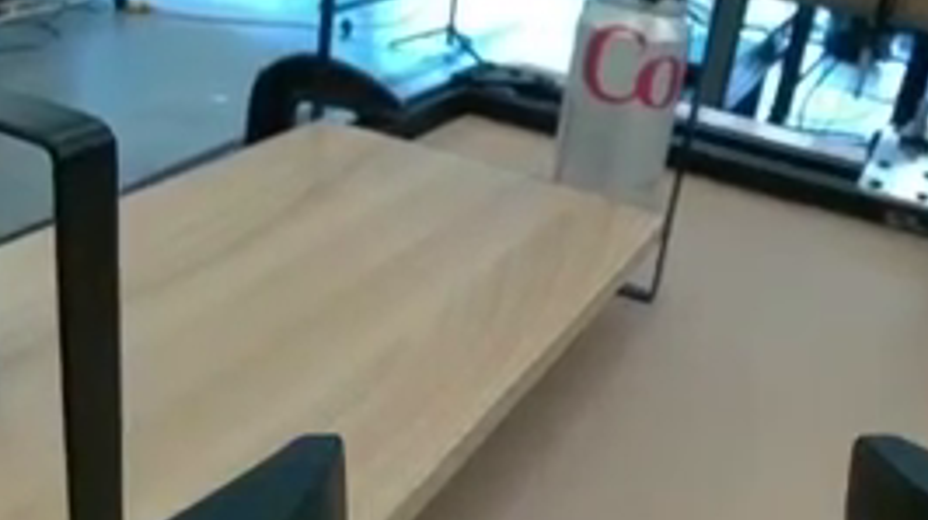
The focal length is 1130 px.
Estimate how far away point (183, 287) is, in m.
0.412
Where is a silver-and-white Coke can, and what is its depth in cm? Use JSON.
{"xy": [629, 50], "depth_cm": 60.4}
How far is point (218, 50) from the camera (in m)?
3.305
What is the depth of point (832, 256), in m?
0.673
